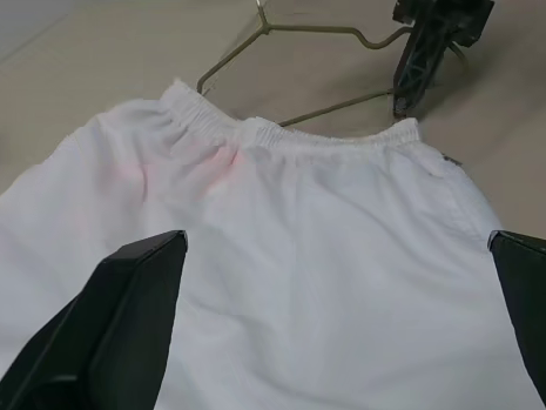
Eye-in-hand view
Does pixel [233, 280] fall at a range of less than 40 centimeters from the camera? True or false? True
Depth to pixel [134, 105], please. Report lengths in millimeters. Maybe 456 millimeters.
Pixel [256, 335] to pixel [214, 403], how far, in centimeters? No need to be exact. Close to 4 centimeters.
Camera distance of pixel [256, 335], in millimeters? Looks like 250 millimeters.
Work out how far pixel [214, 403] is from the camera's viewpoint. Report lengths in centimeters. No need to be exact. It's 23 centimeters away.
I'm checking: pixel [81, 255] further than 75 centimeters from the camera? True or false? False
